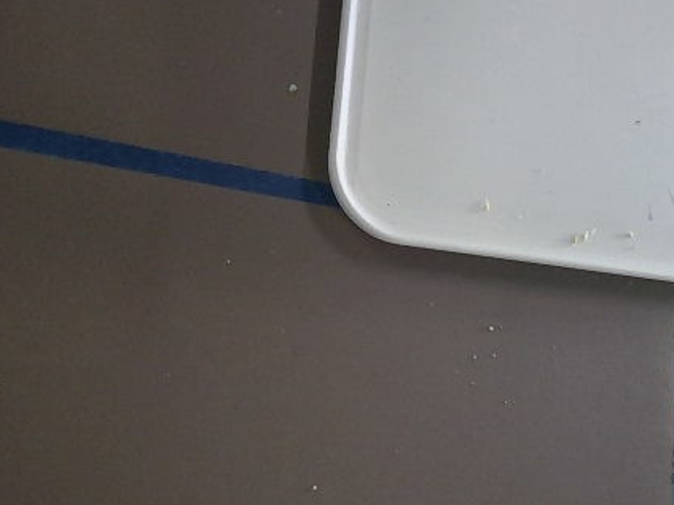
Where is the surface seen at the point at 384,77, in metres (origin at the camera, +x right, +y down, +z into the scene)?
(0.021, -0.077, 0.326)

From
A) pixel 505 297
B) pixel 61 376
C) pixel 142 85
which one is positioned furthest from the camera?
pixel 505 297

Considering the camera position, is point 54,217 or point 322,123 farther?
point 322,123

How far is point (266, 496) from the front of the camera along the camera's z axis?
29.2cm

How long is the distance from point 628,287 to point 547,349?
0.056 m

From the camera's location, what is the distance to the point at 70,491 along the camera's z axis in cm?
27.2

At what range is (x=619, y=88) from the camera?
36.4 cm

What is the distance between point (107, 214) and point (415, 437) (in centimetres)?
15.3

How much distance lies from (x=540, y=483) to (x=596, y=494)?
31 mm

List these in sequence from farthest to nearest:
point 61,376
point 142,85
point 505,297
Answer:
point 505,297, point 142,85, point 61,376

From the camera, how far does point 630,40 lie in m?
0.370

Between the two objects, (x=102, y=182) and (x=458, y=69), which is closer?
(x=102, y=182)

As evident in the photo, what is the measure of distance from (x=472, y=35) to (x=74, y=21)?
0.170 m

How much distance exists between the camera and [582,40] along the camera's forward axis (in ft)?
1.183

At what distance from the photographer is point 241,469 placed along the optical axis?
29.0 centimetres

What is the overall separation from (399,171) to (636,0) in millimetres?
168

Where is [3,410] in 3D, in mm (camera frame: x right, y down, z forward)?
(-116, 55, 269)

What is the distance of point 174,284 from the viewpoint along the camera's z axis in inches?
11.47

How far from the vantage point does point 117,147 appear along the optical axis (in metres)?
0.291

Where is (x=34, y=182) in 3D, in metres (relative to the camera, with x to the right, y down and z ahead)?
(-0.110, -0.026, 0.281)

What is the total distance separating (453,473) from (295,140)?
15.7 cm

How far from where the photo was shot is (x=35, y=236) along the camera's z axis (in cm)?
27.9
